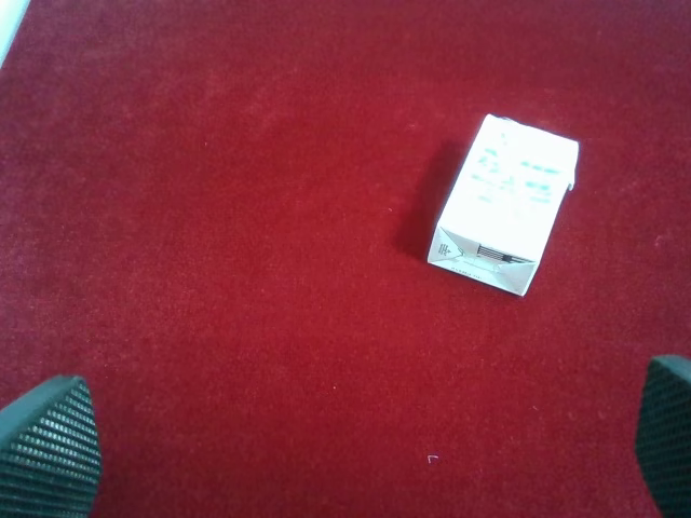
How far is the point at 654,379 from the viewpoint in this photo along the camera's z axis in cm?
11.5

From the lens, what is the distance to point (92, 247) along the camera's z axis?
42.1cm

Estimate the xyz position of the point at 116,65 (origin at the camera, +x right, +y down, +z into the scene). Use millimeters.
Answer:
(-180, -151, 513)

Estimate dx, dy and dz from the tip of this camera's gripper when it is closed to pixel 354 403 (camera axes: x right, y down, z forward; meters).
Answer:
(0.000, 0.052, 0.249)

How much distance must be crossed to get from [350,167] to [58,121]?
21.4cm

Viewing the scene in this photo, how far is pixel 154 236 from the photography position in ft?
1.400

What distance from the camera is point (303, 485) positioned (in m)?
0.344

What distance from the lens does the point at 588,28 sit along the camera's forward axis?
55.5 centimetres

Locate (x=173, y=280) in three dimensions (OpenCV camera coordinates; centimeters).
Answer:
(-10.9, 1.2, 41.0)

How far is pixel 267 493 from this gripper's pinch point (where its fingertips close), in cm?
24.4

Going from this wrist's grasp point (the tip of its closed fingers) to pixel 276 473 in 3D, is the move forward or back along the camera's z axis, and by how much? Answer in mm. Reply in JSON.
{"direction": "forward", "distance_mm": 227}

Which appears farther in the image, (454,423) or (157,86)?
(157,86)

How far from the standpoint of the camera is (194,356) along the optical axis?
382 mm

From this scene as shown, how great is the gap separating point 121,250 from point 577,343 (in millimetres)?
286

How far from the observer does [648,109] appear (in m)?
0.504

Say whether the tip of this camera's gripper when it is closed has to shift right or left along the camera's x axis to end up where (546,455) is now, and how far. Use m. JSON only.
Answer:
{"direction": "right", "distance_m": 0.103}

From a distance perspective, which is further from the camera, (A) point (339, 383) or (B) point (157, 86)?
(B) point (157, 86)

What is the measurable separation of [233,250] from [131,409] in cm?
11.5

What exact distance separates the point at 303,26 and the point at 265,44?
0.039 m

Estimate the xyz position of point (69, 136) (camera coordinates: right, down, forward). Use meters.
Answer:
(-0.198, -0.088, 0.472)

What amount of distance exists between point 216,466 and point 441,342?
14.5cm

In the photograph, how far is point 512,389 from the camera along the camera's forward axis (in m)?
0.377

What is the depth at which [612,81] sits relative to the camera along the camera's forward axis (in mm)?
520

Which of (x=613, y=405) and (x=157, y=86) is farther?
(x=157, y=86)

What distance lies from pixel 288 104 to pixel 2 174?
20.4cm
